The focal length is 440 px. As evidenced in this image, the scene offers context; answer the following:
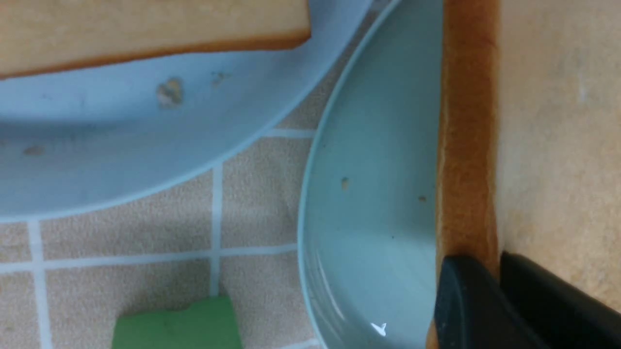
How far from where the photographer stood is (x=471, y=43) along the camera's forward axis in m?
0.107

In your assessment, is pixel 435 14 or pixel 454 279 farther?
pixel 435 14

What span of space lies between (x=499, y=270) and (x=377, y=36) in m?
0.072

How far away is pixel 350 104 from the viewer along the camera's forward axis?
0.135 metres

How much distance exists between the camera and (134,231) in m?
0.128

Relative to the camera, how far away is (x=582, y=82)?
148mm

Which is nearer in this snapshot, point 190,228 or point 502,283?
point 502,283

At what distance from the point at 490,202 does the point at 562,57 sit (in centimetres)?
6.8

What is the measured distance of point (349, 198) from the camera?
0.146 metres

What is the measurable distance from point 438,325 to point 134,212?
89 mm

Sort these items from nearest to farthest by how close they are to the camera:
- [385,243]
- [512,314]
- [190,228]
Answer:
[512,314]
[190,228]
[385,243]

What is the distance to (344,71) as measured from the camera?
4.73 inches

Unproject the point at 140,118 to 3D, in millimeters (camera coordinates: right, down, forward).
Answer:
(-45, -16, 115)

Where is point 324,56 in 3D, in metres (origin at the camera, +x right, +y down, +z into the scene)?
(0.003, -0.032, 0.113)

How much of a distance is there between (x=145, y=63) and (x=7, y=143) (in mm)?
38

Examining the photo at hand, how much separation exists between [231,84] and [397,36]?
2.08 inches

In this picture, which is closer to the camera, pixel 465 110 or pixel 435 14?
pixel 465 110

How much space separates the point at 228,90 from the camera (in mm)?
117

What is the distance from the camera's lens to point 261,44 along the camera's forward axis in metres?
0.109

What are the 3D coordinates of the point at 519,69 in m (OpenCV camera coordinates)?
(0.064, -0.034, 0.136)

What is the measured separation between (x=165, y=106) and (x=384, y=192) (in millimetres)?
77

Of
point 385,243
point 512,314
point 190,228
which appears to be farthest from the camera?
point 385,243

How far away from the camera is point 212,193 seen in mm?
132
